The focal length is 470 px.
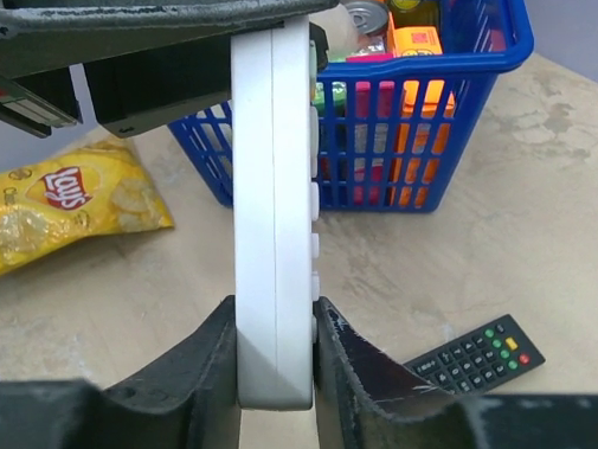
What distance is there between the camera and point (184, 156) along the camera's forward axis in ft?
1.830

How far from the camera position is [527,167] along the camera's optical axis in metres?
0.494

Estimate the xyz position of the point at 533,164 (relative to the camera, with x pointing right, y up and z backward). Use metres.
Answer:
(0.244, 0.063, -0.496)

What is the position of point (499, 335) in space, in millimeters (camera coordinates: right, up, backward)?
(163, -91, -380)

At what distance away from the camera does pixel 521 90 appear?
0.558 m

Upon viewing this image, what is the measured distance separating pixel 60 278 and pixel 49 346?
0.246 feet

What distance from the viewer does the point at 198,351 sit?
0.309 ft

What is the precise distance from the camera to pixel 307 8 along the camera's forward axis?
0.110 metres

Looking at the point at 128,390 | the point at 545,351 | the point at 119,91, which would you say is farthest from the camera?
the point at 545,351

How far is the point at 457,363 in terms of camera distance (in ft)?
1.211

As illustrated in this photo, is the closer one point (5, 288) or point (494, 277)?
point (494, 277)

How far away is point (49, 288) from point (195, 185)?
0.190 meters

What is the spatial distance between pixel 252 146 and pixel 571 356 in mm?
375

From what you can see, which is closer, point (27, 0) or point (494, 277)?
point (27, 0)

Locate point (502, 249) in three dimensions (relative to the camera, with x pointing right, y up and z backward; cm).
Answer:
(19.1, -2.4, -44.3)

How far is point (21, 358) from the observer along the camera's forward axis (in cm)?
43.0

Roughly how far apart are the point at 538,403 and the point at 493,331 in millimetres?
386

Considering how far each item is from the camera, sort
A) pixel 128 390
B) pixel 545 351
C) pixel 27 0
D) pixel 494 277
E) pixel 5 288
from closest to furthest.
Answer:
pixel 128 390 → pixel 27 0 → pixel 545 351 → pixel 494 277 → pixel 5 288

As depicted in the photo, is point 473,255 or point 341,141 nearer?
point 341,141

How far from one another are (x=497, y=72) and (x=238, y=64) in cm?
23.0

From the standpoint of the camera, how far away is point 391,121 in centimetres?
35.8

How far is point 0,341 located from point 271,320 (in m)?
0.448

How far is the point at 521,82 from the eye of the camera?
22.29 inches
